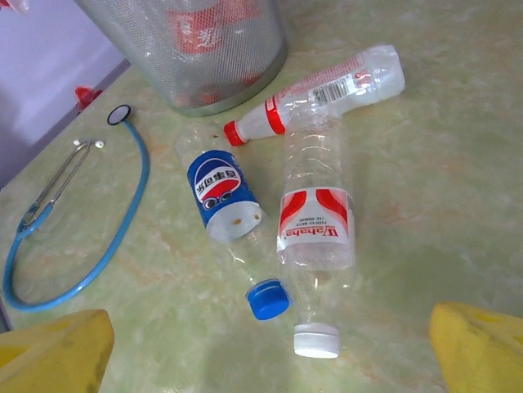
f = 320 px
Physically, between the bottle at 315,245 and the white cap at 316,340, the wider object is the bottle.
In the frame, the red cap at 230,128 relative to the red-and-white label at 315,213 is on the left.
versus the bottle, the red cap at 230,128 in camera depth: farther
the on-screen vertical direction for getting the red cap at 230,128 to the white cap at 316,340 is down
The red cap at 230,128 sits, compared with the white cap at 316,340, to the left in the photo.
